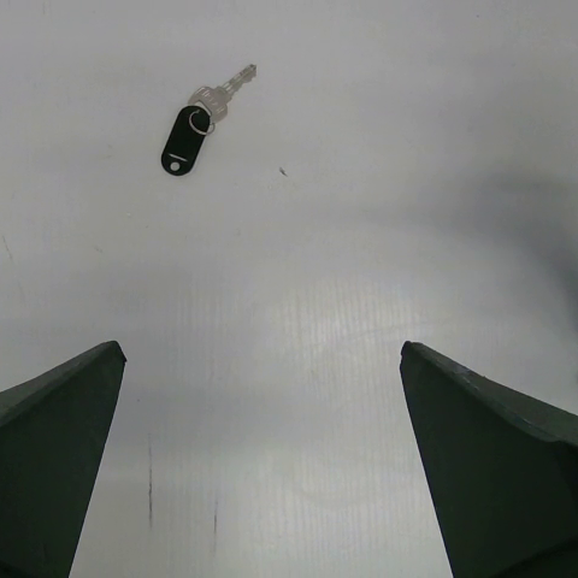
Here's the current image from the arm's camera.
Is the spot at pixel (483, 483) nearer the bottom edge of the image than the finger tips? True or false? True
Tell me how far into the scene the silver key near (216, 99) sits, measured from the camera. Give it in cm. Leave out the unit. 31.2
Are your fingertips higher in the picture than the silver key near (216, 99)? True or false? False
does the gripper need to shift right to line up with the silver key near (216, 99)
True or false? False
